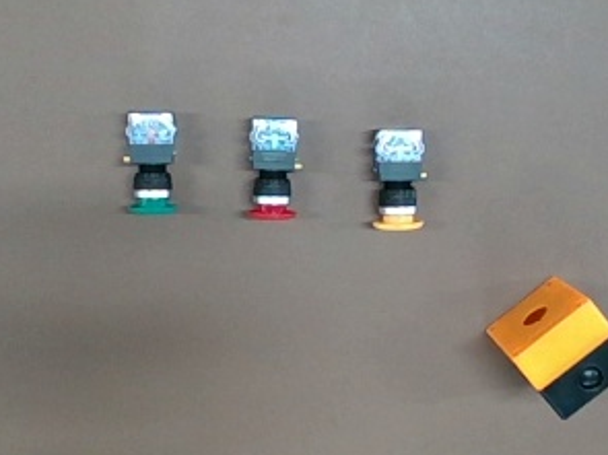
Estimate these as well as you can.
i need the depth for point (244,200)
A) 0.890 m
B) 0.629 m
B
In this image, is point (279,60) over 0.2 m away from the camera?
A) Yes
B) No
A
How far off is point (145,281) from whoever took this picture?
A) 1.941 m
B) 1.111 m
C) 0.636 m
C
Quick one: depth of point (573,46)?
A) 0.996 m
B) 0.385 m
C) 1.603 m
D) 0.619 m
D
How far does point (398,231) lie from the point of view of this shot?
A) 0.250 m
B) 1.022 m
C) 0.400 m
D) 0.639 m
D
